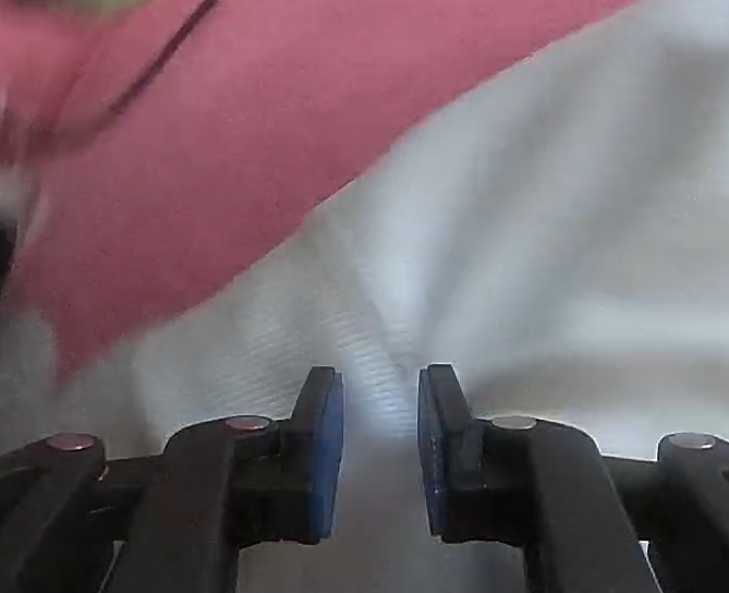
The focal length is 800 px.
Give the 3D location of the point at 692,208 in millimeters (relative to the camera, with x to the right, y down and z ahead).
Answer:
(105, -26, 248)

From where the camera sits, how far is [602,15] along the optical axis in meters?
0.301

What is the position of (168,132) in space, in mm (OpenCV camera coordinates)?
(-87, -71, 352)

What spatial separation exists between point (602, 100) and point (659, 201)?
0.045 metres

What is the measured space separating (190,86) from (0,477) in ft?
0.996

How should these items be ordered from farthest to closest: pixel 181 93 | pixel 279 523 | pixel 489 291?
pixel 181 93 > pixel 489 291 > pixel 279 523

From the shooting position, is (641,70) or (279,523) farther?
(641,70)

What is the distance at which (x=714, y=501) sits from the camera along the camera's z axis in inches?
2.99

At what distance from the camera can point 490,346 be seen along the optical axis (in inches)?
9.63

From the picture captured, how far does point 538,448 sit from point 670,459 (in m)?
0.016

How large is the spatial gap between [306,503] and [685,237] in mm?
190

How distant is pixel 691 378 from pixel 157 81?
0.895 feet

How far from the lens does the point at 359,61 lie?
1.090 feet

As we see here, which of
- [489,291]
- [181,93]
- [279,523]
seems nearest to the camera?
[279,523]

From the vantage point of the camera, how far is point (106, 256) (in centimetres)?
33.0

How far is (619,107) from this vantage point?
0.886ft

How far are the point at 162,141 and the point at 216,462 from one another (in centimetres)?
28.4

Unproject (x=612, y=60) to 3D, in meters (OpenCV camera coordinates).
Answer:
(0.091, -0.084, 0.280)

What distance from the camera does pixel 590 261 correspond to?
0.250 m

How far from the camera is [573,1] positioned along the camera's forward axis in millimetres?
309

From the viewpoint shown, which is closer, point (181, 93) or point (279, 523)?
point (279, 523)

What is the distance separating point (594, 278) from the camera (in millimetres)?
247
